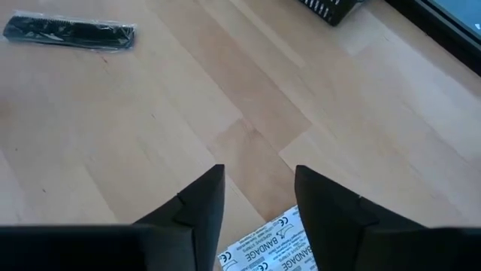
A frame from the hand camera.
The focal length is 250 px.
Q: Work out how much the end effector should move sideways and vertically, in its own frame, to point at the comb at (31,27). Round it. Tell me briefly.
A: Move the gripper 9in left and 3in up.
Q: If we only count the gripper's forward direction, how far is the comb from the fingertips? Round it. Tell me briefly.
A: 7in forward.
